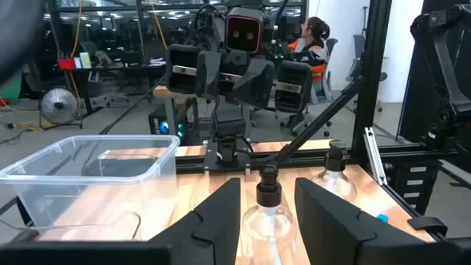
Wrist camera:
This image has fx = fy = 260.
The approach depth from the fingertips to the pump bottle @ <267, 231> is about 158 millimetres.
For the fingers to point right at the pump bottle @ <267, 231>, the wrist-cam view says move down.
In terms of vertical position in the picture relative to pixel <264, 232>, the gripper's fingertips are further up.
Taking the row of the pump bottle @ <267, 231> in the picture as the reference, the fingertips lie above it.
